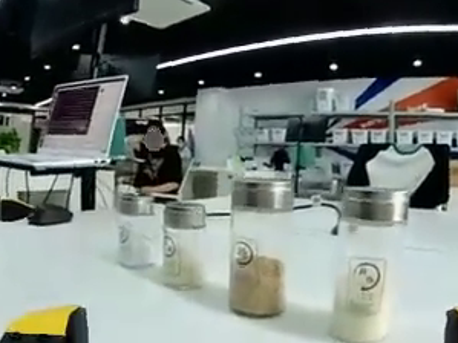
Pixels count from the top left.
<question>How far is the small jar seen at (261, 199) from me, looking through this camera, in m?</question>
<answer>~0.259 m.</answer>
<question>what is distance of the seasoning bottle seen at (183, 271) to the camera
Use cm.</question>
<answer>~31.0 cm.</answer>
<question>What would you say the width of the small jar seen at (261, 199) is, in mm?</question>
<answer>~45 mm.</answer>
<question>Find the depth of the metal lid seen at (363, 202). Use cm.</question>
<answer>~21.8 cm.</answer>
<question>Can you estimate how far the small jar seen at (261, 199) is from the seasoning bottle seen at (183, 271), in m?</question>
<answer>~0.124 m.</answer>
